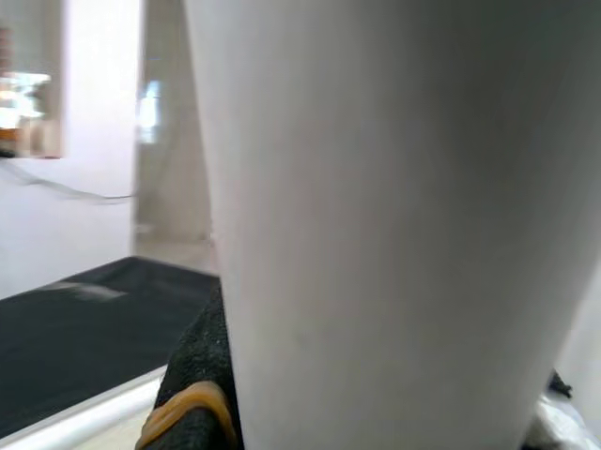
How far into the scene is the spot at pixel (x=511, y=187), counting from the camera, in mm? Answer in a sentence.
The distance between the lens and the spot at pixel (x=511, y=187) is 47 mm.

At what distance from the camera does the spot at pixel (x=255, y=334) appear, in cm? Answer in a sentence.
In camera coordinates, the spot at pixel (x=255, y=334) has a depth of 6.1 cm.

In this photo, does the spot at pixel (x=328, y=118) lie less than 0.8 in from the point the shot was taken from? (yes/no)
No

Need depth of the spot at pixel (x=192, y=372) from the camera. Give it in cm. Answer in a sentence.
The spot at pixel (x=192, y=372) appears at a camera distance of 6.5 cm.

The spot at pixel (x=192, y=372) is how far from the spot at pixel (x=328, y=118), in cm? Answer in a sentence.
A string stretched from the spot at pixel (x=328, y=118) to the spot at pixel (x=192, y=372) would measure 4.8 cm.

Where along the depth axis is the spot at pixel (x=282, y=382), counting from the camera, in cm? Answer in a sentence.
Measured from the camera, the spot at pixel (x=282, y=382) is 6.1 cm away.

